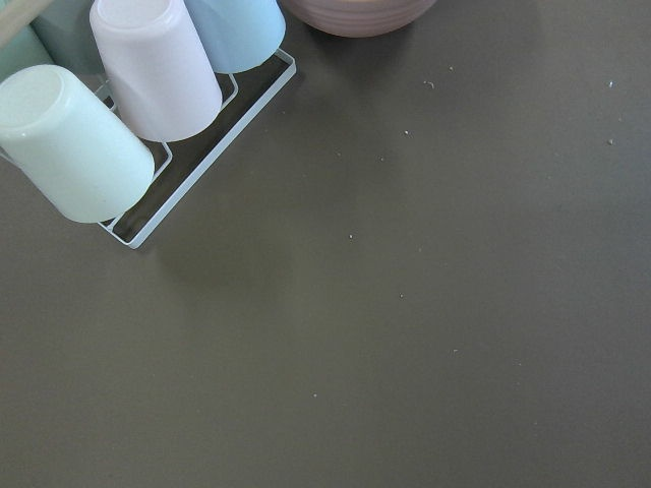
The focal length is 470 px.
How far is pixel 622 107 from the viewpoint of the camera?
0.430 metres

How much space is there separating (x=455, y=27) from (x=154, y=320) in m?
0.389

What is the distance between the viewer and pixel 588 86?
1.432 feet

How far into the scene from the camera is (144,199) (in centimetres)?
42.2

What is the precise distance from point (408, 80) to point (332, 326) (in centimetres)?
24.1

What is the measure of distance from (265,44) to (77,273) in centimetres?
24.9

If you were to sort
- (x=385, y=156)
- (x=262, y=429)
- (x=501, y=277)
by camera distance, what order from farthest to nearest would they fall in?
(x=385, y=156) > (x=501, y=277) > (x=262, y=429)

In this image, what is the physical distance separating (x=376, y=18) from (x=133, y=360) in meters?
0.342

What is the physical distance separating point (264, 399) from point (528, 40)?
40.8cm

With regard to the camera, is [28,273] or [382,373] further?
[28,273]

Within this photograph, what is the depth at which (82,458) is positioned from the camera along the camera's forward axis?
368mm

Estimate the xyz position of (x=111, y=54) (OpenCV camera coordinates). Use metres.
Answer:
(-0.130, -0.117, 0.287)

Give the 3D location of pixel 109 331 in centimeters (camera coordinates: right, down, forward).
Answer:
(-18.0, 7.1, 39.3)

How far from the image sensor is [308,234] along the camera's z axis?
0.409 m

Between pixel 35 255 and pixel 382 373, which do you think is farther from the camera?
pixel 35 255

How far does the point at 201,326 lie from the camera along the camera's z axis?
391 millimetres

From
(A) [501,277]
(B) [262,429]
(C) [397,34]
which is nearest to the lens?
(B) [262,429]

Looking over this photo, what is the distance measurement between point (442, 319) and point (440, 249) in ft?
0.194

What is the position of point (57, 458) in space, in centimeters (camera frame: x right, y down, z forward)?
(-21.0, 16.6, 36.9)

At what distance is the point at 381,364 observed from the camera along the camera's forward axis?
0.378 meters

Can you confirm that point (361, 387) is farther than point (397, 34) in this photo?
No

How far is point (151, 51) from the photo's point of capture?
0.286 metres

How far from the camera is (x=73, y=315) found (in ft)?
1.305
